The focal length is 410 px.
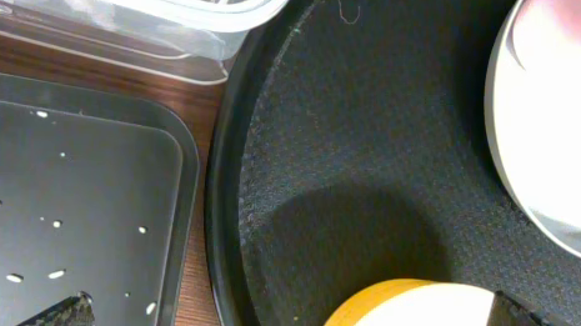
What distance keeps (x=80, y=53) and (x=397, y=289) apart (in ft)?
0.603

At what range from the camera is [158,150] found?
0.196 meters

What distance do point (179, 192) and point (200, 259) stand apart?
35 millimetres

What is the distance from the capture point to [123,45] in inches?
7.52

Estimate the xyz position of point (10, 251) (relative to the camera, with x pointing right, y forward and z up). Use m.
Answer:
(-0.129, 0.186, -0.041)

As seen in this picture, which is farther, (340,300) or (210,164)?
(340,300)

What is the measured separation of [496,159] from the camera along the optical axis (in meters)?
0.218

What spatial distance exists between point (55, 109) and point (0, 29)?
0.137 ft

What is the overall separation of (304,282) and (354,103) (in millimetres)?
98

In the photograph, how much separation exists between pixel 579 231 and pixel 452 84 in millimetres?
116

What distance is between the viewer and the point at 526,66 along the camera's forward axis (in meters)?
0.224

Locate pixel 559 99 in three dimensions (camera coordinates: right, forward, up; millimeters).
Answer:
(154, 230, 37)

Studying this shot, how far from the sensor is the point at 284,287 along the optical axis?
210mm

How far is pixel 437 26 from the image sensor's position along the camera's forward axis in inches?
8.66

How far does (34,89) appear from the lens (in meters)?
0.186

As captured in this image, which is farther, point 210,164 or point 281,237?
point 281,237

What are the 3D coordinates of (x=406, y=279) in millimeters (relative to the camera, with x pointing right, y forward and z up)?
(64, 220, -64)

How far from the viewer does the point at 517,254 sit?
9.16 inches

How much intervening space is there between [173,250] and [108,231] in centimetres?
3.2

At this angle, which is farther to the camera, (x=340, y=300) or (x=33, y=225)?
(x=340, y=300)

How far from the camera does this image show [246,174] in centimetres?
20.4
